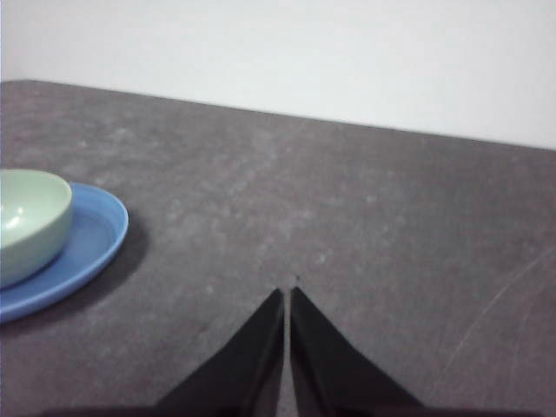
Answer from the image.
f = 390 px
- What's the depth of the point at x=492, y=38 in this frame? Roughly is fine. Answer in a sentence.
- From the viewpoint of this photo, the point at x=492, y=38 is 59 cm away.
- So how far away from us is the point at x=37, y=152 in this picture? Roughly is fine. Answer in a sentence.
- From the viewpoint of this photo, the point at x=37, y=152 is 55 cm away.
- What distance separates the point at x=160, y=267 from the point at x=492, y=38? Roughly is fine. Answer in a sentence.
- From the point at x=160, y=267 to the point at x=492, y=38 it is 57 cm.
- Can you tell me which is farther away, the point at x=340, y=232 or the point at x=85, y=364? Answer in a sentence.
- For the point at x=340, y=232 versus the point at x=85, y=364, the deeper object is the point at x=340, y=232.
